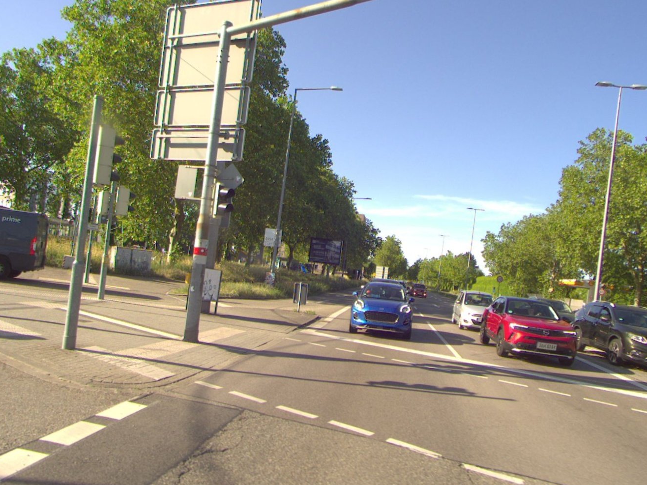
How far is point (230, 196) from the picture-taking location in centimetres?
899

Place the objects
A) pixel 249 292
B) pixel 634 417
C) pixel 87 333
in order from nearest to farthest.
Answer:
pixel 634 417, pixel 87 333, pixel 249 292

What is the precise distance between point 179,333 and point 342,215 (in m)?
56.4

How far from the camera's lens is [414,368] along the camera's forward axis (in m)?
9.26

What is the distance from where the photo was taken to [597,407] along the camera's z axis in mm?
7688

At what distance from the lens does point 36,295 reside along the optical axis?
1274 centimetres

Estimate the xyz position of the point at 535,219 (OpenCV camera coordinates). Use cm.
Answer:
(3146, -316, 7297)

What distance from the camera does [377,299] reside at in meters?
14.3

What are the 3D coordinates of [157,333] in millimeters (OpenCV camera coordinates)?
(-3296, 1728, 9457)

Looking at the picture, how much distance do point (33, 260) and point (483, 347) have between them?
561 inches

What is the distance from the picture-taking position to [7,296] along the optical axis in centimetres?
1167

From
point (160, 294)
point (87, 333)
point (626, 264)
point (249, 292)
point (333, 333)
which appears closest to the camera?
point (87, 333)

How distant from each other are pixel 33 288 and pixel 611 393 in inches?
594

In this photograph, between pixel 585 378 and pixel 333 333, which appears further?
pixel 333 333

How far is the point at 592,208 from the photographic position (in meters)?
44.1

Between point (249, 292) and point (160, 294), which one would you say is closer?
point (160, 294)

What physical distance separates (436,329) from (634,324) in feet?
20.7

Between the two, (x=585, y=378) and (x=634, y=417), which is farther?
(x=585, y=378)

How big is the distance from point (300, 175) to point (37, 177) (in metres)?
27.2

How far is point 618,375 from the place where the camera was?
11.6 meters

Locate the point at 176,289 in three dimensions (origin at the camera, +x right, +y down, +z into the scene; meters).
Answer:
(-6.80, 2.11, 22.28)

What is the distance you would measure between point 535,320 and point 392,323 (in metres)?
3.64

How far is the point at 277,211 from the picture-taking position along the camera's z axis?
34.5 meters
